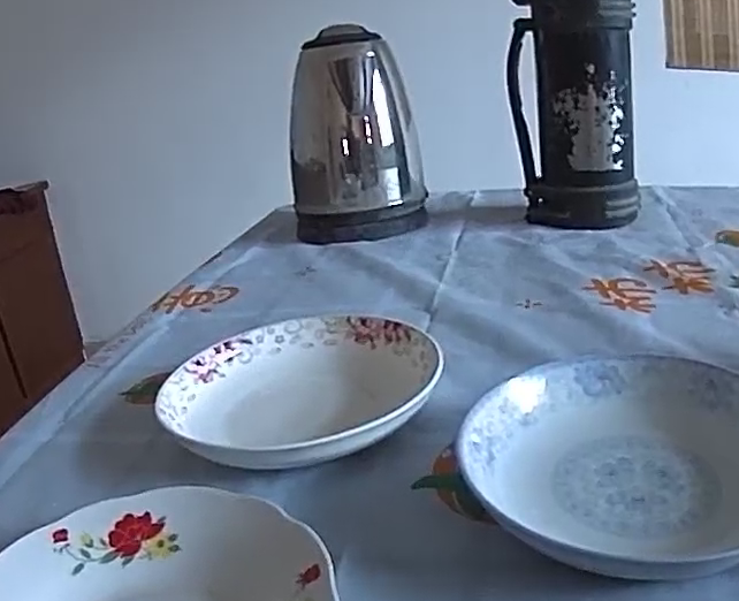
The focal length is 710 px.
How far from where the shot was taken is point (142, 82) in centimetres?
222.7

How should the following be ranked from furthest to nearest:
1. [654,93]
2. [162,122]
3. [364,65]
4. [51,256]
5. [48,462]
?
[51,256] > [162,122] > [654,93] > [364,65] > [48,462]

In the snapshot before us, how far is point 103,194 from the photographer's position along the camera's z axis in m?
2.419

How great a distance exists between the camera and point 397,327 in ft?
1.536

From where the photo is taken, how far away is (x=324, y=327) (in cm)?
49.6

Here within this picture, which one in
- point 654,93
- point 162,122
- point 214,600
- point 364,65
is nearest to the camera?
point 214,600

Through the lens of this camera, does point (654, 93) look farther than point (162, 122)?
No

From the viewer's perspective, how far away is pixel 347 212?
31.53 inches

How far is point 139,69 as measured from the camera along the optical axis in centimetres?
221.3

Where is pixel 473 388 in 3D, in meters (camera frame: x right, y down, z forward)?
(0.065, 0.055, 0.436)

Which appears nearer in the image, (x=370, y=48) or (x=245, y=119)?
(x=370, y=48)

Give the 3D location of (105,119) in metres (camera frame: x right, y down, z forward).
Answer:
(-0.930, -0.657, 2.308)

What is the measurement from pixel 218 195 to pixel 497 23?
104.5 cm

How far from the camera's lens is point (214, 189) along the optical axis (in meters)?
2.304

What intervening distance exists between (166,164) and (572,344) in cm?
208.4

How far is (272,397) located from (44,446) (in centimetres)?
16.4

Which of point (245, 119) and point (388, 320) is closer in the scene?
point (388, 320)

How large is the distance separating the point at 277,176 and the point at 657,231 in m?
1.661

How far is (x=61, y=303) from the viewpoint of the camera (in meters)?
2.552

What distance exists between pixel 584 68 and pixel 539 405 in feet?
1.530

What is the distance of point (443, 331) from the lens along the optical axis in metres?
0.527

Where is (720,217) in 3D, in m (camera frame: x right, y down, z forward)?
(0.409, -0.111, 0.759)

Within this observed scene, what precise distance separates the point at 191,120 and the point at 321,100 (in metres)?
1.605
